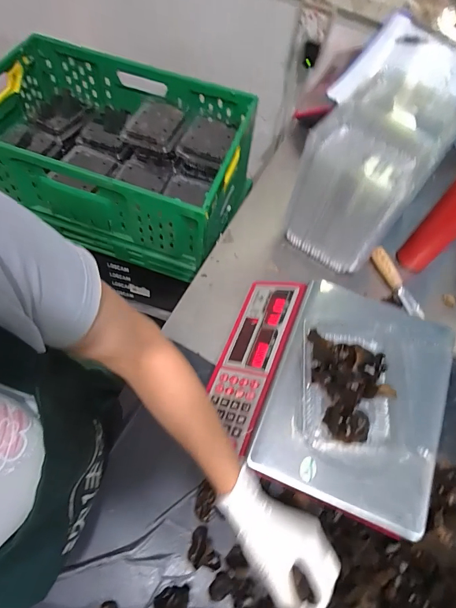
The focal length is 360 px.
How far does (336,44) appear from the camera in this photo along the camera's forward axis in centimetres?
100.3

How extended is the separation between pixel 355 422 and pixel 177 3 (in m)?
1.23

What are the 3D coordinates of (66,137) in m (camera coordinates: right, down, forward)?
(-0.410, -0.409, 0.945)

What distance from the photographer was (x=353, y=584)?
0.42m

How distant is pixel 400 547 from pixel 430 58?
964 mm

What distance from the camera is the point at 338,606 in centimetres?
40.5

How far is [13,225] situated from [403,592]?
576 millimetres

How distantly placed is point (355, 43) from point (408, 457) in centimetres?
98.9

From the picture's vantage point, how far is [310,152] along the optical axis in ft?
1.89

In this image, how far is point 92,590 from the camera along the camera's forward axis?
1.315ft

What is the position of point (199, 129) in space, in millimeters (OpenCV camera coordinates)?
(-72, -407, 910)

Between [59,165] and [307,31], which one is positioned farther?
[307,31]

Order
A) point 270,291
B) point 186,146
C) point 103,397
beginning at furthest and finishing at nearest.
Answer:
point 186,146 → point 270,291 → point 103,397

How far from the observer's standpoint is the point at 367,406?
458mm

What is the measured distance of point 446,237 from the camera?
64.3 centimetres

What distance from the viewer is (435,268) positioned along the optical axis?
0.75m

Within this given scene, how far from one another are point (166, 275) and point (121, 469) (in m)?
0.52

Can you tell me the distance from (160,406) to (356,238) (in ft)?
1.43

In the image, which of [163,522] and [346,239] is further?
[346,239]

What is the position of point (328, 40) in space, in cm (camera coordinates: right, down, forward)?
(24.8, -64.5, 99.0)

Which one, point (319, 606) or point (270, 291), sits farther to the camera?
point (270, 291)

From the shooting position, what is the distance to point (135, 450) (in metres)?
0.51

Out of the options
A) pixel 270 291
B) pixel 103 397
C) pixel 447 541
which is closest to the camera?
pixel 447 541
